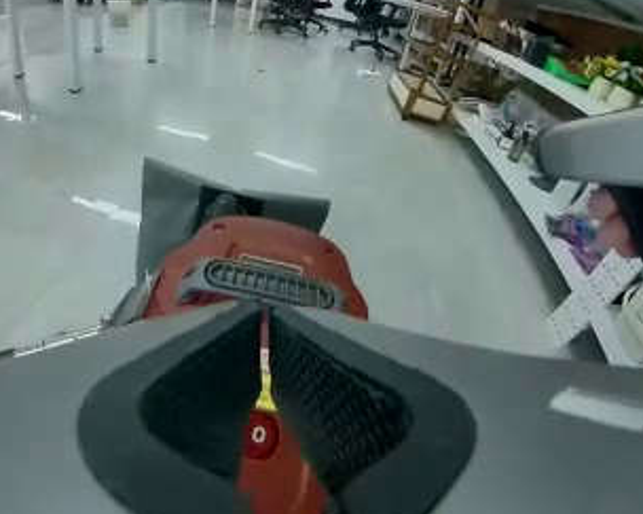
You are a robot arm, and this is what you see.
1. how far apart the grey handle near (263, 282) and the surface at (345, 199)
Roughly is fine.
Best guess: 95 cm.
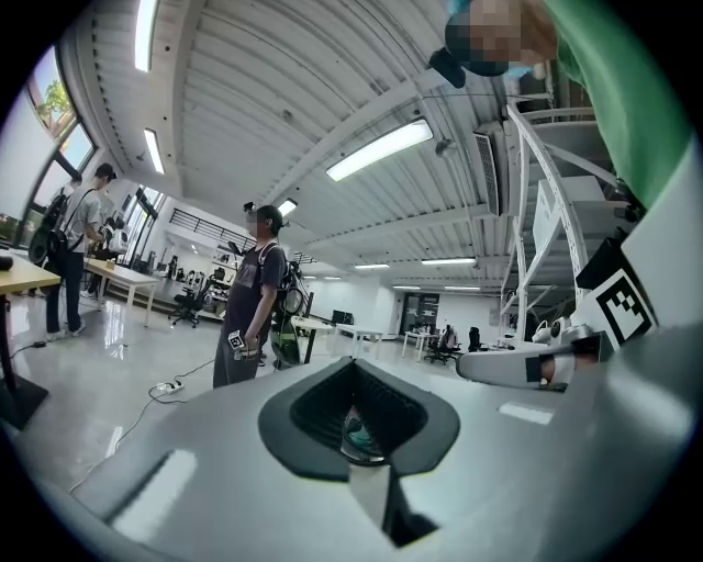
2. how far apart the surface at (382, 197) and the person near (253, 302)
Roughly is fine.
Best guess: 245 cm.
